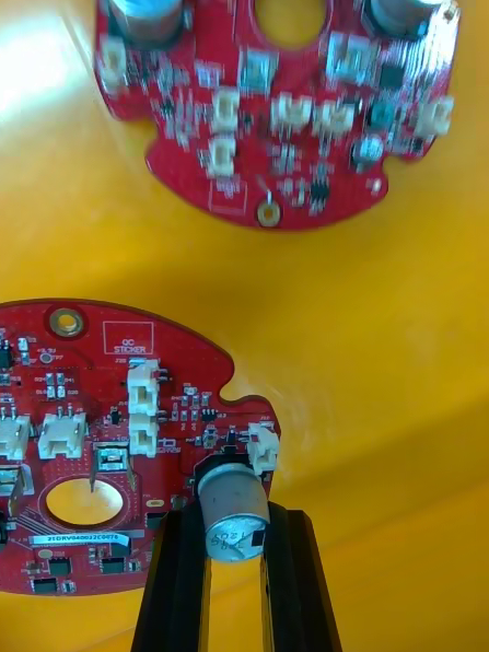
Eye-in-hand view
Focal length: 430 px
In terms of depth, which comes first from the camera: the point at (431, 627) or the point at (167, 21)?
(A) the point at (431, 627) (B) the point at (167, 21)
(B)
need distance the point at (92, 208) to the point at (221, 297)
(A) 11 millimetres (B) 22 millimetres (C) 46 millimetres (D) 5 millimetres
(C)
I need to know if the point at (137, 146) is closer than 69 millimetres to the camera.
(A) Yes (B) No
(B)
What's the distance to the point at (92, 208) from the camera position?
(A) 121 millimetres (B) 781 millimetres (C) 225 millimetres (D) 419 millimetres
(A)
For this image, determine the depth of the point at (221, 297).
(A) 31 millimetres (B) 137 millimetres (C) 65 millimetres (D) 290 millimetres
(B)
Work out how far the point at (431, 627) is from the point at (449, 538).
(A) 34 millimetres (B) 331 millimetres (C) 155 millimetres (D) 73 millimetres
(A)
If I'm looking through this camera, how far away is the point at (449, 538)?
(A) 398 millimetres (B) 600 millimetres (C) 264 millimetres (D) 175 millimetres
(D)
